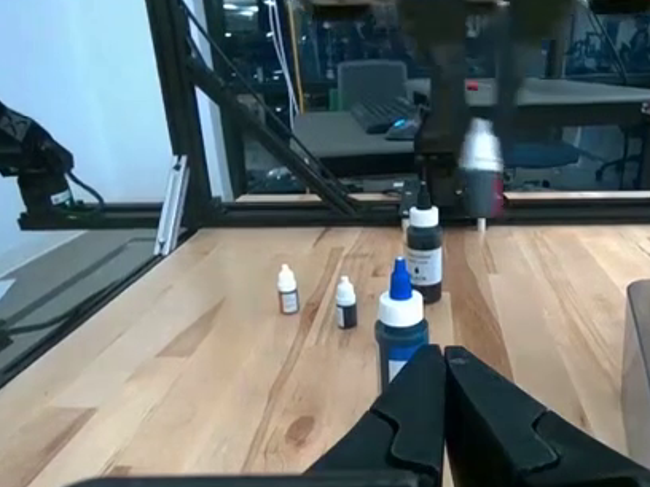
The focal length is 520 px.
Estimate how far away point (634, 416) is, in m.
0.320
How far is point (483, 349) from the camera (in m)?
0.444
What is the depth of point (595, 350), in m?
0.436
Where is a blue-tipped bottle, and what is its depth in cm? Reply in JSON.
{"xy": [400, 325], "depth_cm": 31.5}
